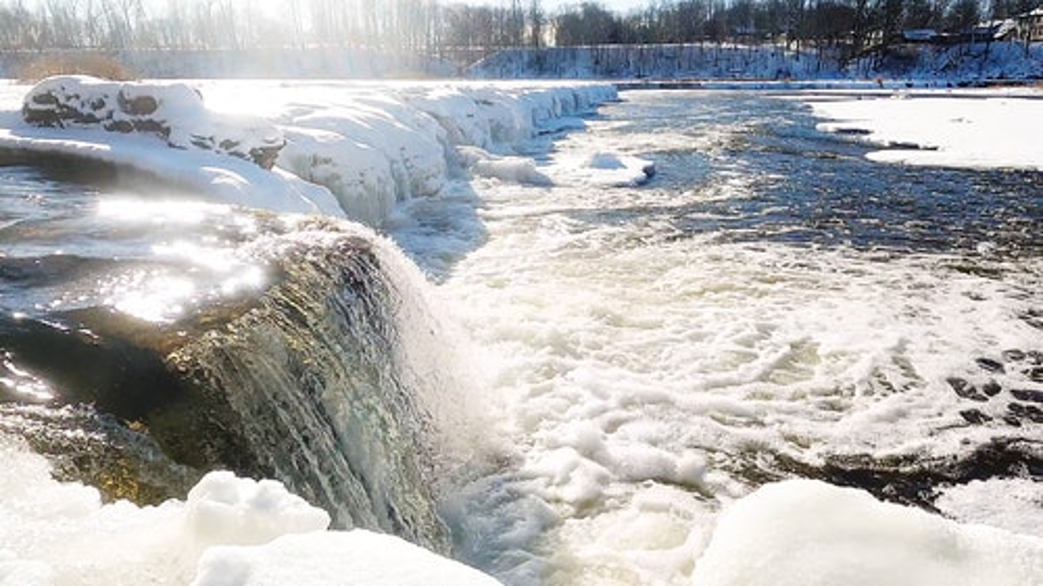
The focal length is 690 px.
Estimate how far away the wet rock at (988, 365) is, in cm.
617.2
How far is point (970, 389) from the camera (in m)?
5.746
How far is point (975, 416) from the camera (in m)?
5.301
